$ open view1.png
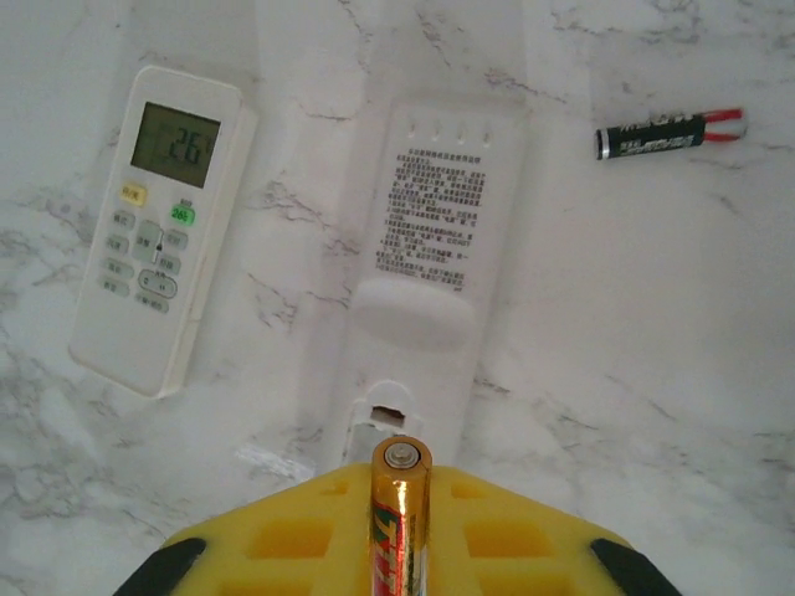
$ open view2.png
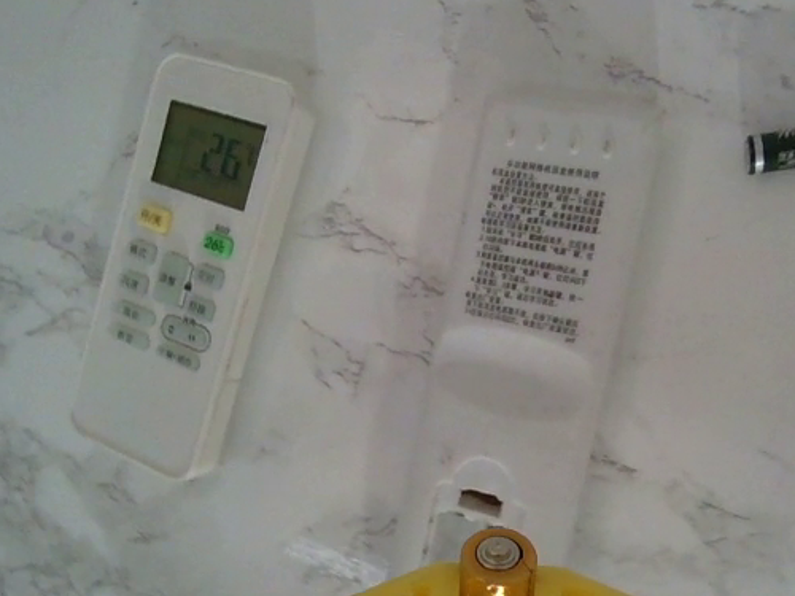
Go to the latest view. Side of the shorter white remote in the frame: left.
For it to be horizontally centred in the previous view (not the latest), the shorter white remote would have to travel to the right.
